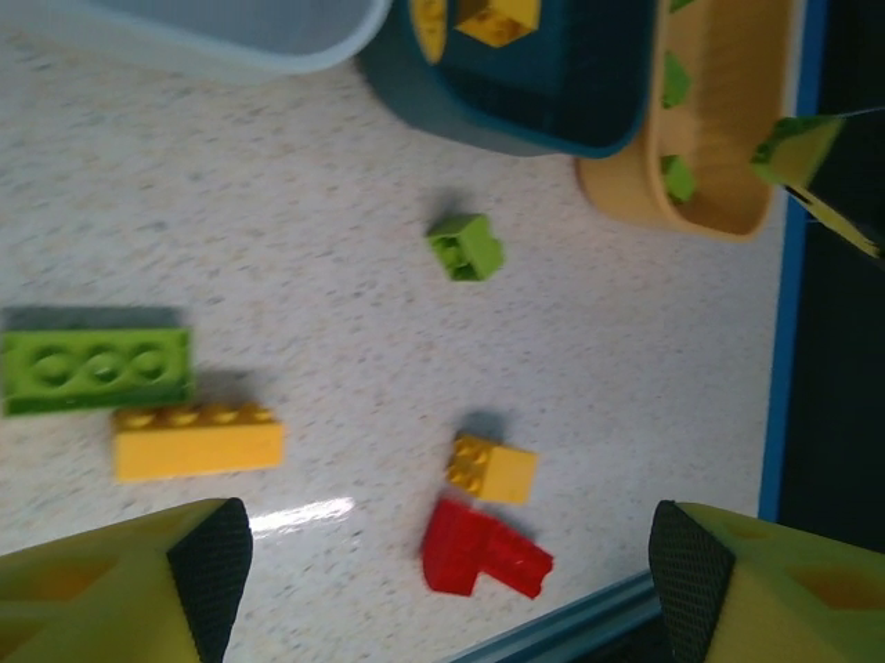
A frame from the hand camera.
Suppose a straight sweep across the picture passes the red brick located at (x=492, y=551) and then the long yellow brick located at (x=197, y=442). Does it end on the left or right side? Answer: left
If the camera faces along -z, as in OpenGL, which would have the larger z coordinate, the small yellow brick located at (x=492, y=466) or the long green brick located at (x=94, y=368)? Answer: the long green brick
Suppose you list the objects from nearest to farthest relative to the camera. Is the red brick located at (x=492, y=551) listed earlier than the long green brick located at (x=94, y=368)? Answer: no
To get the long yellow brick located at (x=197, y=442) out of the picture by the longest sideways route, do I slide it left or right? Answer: right
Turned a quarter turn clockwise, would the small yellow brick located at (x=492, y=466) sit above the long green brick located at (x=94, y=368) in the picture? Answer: no
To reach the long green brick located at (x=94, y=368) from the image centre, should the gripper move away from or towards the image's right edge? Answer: away from
